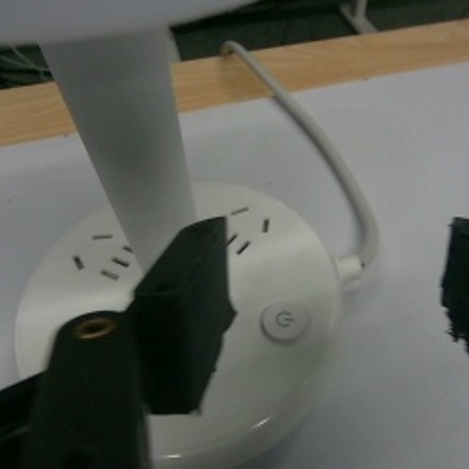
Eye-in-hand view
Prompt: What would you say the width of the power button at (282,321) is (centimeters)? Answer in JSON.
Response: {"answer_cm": 1.6}

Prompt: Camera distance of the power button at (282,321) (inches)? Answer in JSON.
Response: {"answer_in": 5.9}

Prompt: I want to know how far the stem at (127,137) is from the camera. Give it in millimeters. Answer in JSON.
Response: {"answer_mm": 95}

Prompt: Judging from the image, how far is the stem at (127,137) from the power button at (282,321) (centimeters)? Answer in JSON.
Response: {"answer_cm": 8.2}

